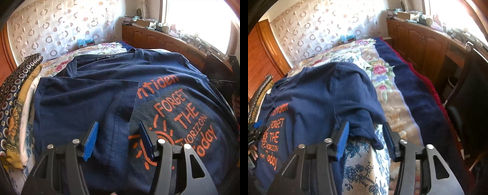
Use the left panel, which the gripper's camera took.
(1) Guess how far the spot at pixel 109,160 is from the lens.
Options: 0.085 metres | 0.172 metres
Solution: 0.085 metres
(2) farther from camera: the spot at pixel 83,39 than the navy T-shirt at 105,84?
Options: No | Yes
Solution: Yes
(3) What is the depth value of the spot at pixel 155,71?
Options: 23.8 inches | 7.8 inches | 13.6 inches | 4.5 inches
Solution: 7.8 inches
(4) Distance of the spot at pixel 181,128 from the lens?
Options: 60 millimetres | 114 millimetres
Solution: 114 millimetres
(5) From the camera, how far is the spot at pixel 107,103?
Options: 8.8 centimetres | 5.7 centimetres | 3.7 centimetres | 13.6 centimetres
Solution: 13.6 centimetres
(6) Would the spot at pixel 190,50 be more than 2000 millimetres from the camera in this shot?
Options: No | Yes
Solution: No
